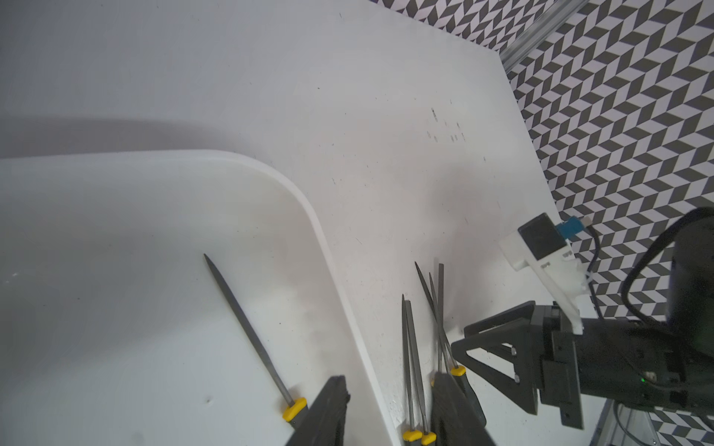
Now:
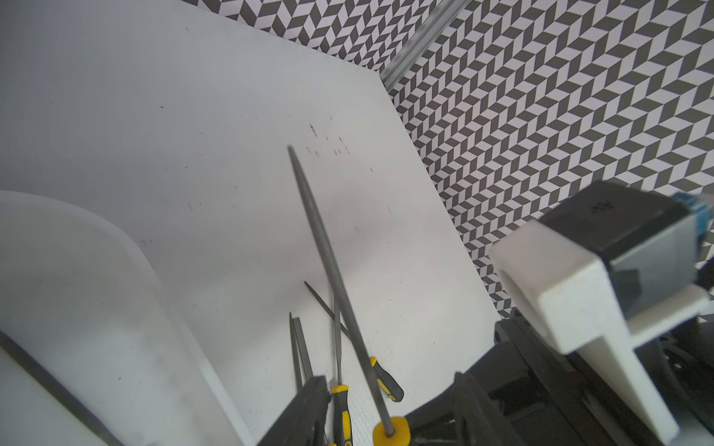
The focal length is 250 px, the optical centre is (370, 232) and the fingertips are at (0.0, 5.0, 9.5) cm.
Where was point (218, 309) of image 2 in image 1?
[347, 278]
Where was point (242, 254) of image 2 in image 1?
[367, 230]
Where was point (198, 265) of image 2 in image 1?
[334, 235]
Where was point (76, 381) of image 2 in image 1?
[255, 318]
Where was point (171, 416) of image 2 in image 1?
[312, 366]
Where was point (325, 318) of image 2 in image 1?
[427, 307]
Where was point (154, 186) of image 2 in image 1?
[307, 160]
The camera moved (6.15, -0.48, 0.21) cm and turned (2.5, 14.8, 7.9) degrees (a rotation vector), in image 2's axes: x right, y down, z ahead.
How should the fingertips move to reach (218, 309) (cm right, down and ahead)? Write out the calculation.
In image 1: (347, 278)
Lens distortion: small
Corrected for the turn = (347, 278) rotated by (-2.5, -14.8, -7.9) degrees = (286, 300)
Disparity in x = 286 - 218 = 68 px
Pixels from centre = 286 - 370 = -84 px
Depth = (focal length · move right - pixels from centre · move ahead) / disparity = (250 · 6.15 - (-84) · 0.21) / 68 = (1537.5 - (-17.64)) / 68 = 1555.14 / 68 = 22.9 cm
Right of the camera ≈ -14.0 cm
Down from the camera ≈ 6.6 cm
Offset = (right, down, depth) - fingertips = (-14.0, 6.6, 22.9) - (0.0, 5.0, 9.5) = (-14.0, 1.6, 13.4) cm
Is that point where the fingertips would close? no
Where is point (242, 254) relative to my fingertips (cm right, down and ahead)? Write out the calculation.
In image 1: (367, 230)
Lens distortion: small
Corrected for the turn = (367, 230) rotated by (-2.5, -14.8, -7.9) degrees = (301, 246)
Disparity in x = 301 - 242 = 59 px
Pixels from centre = 301 - 370 = -69 px
Depth = (focal length · move right - pixels from centre · move ahead) / disparity = (250 · 6.15 - (-69) · 0.21) / 59 = (1537.5 - (-14.49)) / 59 = 1551.99 / 59 = 26.3 cm
Right of the camera ≈ -13.5 cm
Down from the camera ≈ 2.1 cm
Offset = (right, down, depth) - fingertips = (-13.5, 2.1, 26.3) - (0.0, 5.0, 9.5) = (-13.5, -2.9, 16.8) cm
Is that point where the fingertips would close? no
